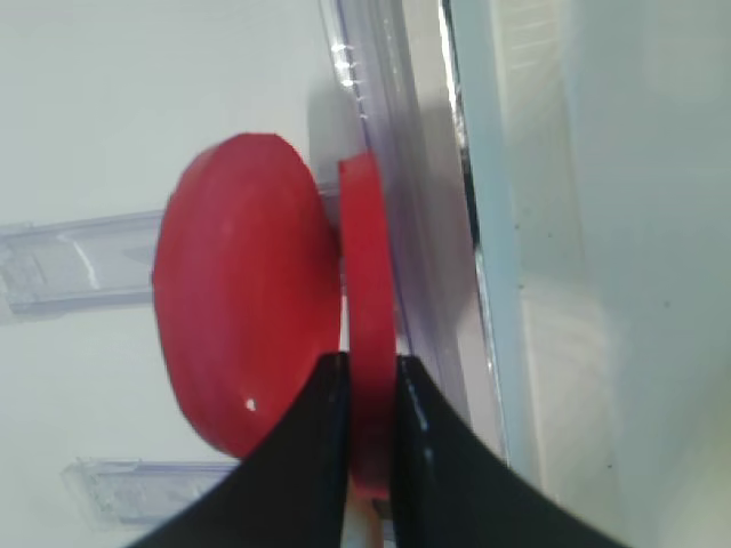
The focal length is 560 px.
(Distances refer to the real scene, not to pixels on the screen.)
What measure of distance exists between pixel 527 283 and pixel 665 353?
4.7cm

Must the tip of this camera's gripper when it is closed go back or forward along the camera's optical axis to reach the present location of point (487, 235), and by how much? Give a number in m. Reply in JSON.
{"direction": "forward", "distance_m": 0.051}

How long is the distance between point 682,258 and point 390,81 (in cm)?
9.7

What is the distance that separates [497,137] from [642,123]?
0.037m

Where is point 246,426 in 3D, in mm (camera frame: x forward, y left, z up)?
(114, 24, -36)

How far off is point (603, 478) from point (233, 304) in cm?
15.7

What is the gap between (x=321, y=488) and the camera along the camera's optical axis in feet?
0.232

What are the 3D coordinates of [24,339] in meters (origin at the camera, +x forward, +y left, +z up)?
(0.239, 0.145, -0.038)

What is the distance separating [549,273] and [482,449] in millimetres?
101

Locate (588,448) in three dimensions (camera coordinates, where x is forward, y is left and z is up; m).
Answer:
(0.195, -0.077, -0.069)

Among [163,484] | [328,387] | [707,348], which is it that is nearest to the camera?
[328,387]

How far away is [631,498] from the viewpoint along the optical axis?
0.199m

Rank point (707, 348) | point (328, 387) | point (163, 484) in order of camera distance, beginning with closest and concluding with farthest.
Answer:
1. point (328, 387)
2. point (707, 348)
3. point (163, 484)

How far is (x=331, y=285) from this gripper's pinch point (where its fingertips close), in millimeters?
47

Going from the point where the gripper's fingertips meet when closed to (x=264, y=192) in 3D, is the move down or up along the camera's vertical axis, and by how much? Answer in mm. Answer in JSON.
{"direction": "up", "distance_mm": 41}

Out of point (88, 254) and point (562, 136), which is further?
point (88, 254)

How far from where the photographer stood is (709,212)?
0.504ft

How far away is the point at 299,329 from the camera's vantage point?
13.9cm

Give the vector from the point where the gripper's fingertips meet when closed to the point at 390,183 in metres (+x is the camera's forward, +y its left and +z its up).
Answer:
(0.052, -0.006, 0.048)

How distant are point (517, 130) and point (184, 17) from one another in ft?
0.340

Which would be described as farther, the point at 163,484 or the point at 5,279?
the point at 163,484

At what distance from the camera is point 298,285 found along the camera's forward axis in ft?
0.464

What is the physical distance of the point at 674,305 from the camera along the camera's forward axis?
0.547ft

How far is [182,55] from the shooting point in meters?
0.173

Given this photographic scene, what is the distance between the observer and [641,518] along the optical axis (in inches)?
7.95

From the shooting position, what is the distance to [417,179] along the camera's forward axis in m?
0.170

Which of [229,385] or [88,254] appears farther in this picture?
[88,254]
